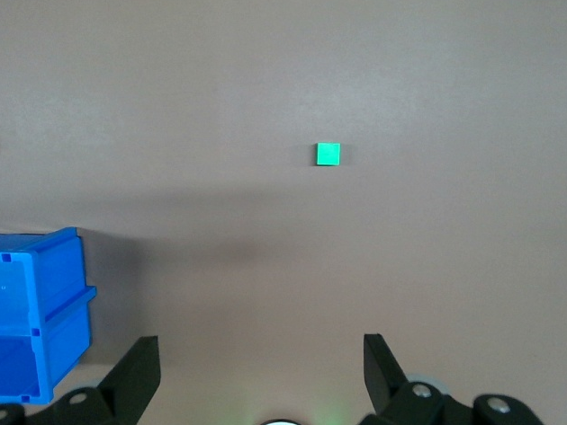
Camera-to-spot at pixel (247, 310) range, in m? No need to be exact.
0.65
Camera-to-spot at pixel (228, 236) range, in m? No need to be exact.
0.62
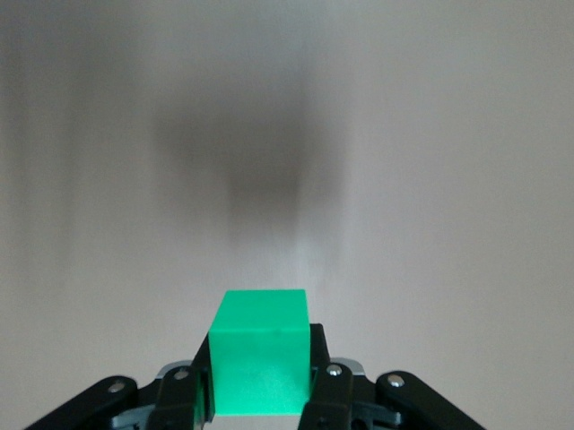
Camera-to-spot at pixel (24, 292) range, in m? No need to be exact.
0.27
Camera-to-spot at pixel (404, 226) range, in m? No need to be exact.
0.27
